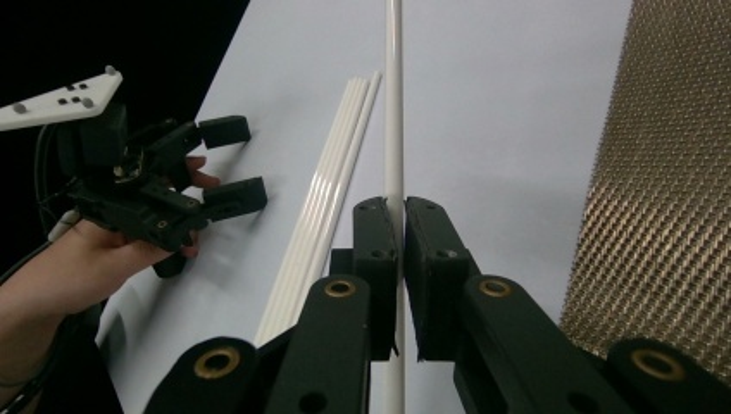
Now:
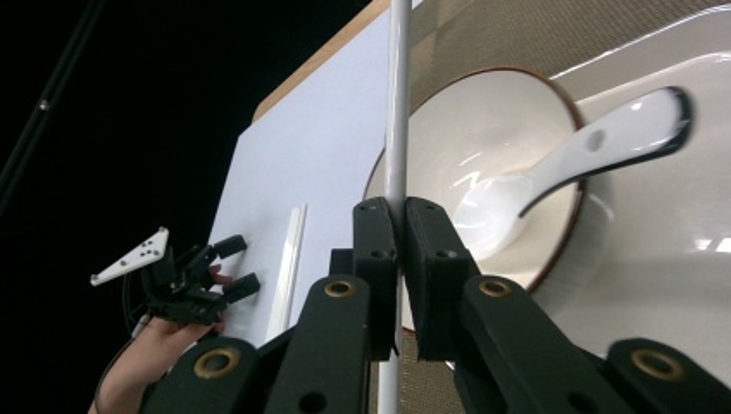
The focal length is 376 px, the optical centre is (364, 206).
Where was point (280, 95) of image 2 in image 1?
out of view
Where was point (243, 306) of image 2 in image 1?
[233, 228]
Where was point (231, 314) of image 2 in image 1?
[212, 236]
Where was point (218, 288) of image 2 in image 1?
[195, 193]
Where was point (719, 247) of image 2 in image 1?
out of view
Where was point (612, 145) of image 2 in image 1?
out of view
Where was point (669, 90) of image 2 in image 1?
out of view
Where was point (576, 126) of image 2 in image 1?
out of view
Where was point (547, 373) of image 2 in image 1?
on the gripper
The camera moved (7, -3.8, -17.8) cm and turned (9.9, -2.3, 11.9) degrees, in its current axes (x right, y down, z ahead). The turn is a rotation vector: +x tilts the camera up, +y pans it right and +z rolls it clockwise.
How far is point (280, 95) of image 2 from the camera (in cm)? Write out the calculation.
Same point in image 1: out of view, so can't triangulate
Estimated depth ~ 66.8 cm
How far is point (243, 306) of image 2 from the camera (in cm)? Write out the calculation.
Same point in image 1: (233, 228)
Lens distortion: small
Without the rotation = (233, 228) rotated by (-9.9, 2.3, -11.9) degrees = (260, 319)
Shift in x = 260 - 243 = 17 px
Pixels from centre = 260 - 364 = -104 px
Depth = (focal length * move right - pixels from centre * move ahead) / shift = (376 * 7 - (-104) * (-17.8)) / 17 = (2632 - 1851.2) / 17 = 780.8 / 17 = 45.9 cm
